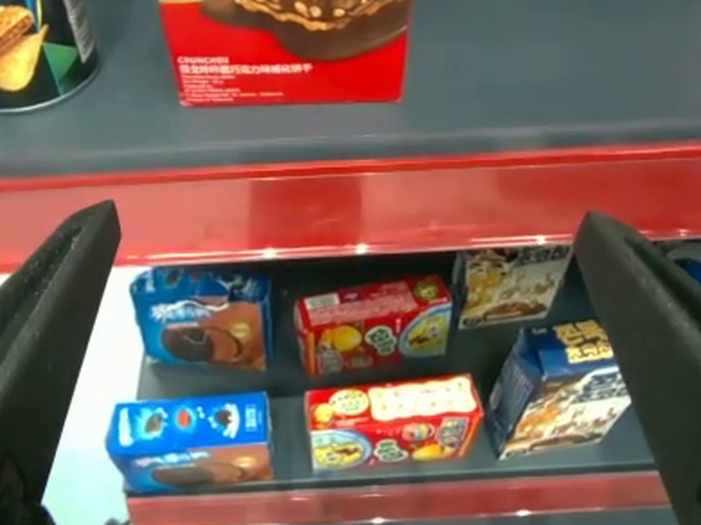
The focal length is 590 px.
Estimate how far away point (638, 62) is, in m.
0.263
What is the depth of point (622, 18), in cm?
29.0
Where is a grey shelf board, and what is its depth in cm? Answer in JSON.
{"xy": [633, 36], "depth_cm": 27.8}
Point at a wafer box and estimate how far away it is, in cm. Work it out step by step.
Location: (286, 0)
Edges: (162, 17), (408, 17)
Span in the image = 408 - 162 = 246 px
Physical span ~ 9.0 cm
Distance from the camera = focal length * physical span / span in the image = 590 * 9.0 / 246 = 21.6 cm
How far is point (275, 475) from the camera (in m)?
0.499
